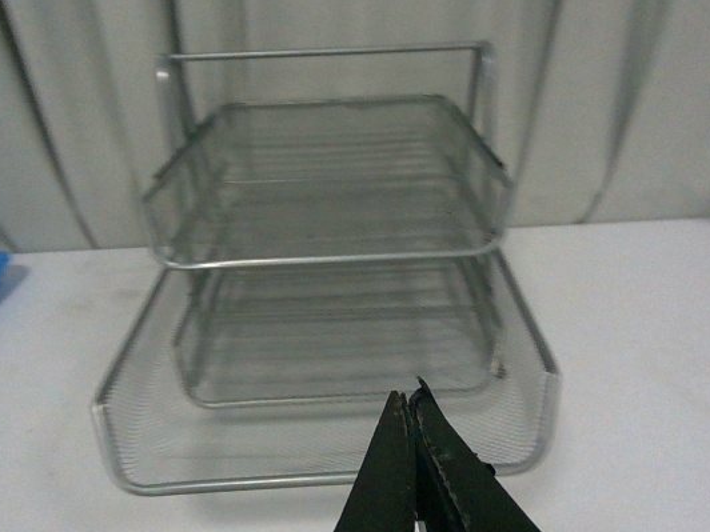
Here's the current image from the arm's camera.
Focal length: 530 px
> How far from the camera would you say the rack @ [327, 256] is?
0.350m
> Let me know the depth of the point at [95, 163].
0.639m
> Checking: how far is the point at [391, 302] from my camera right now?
0.590m
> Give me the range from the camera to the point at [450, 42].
0.601m
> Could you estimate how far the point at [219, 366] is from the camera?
0.503m
